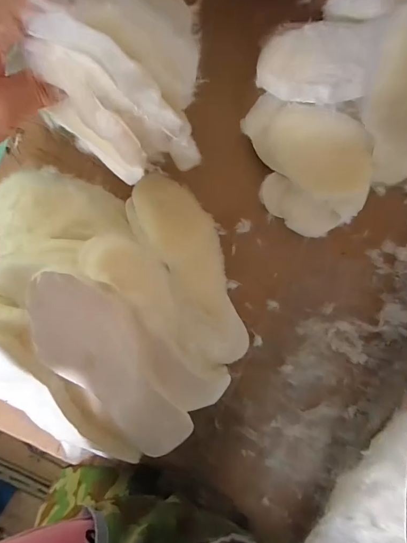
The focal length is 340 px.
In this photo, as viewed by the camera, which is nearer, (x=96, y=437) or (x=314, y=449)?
(x=96, y=437)

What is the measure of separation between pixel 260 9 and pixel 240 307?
386 millimetres

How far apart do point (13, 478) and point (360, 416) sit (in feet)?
4.449

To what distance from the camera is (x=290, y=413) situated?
0.470 metres

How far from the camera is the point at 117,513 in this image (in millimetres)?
274

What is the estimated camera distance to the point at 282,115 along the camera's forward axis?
38.0 centimetres

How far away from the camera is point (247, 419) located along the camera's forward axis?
0.473 m

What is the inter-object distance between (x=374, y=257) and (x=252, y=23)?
33.9 cm

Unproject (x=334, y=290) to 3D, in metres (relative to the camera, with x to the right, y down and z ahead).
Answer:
(0.177, 0.025, 0.454)

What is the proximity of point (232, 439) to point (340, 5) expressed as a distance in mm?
573

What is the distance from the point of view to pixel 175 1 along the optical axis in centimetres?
34.7

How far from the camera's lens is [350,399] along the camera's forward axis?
0.462 meters

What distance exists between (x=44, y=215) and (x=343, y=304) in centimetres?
38.9

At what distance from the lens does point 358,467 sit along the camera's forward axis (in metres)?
0.434

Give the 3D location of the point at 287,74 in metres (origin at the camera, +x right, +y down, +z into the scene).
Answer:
(0.094, -0.220, 0.370)

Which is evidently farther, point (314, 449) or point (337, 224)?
point (314, 449)

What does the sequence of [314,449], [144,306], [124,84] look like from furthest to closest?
[314,449] > [144,306] > [124,84]

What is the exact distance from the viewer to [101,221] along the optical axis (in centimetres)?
37.1

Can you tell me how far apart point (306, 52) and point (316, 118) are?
0.071m

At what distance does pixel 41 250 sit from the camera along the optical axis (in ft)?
1.127

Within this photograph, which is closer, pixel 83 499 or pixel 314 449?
pixel 83 499

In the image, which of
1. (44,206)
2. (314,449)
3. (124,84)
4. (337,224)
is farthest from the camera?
(314,449)

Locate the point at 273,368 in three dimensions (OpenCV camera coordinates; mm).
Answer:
(96, 133, 465)
